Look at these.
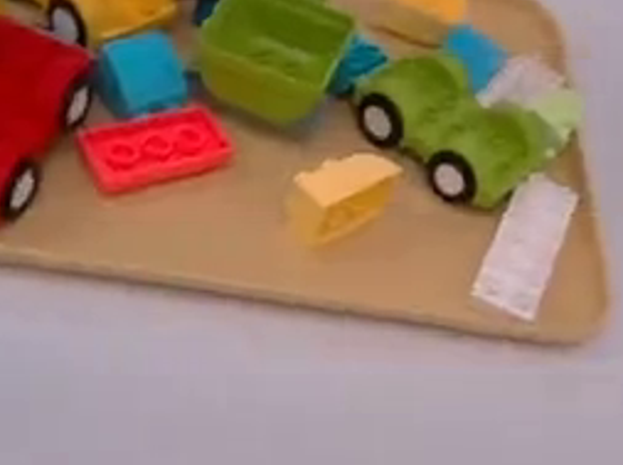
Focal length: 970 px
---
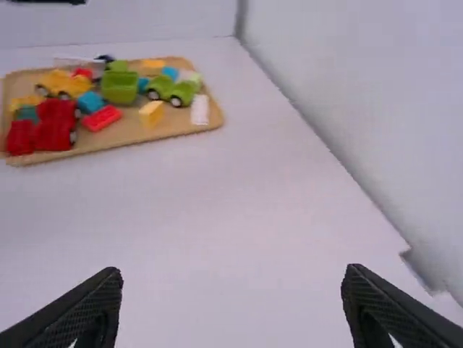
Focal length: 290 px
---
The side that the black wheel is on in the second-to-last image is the right.
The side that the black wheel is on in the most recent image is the left.
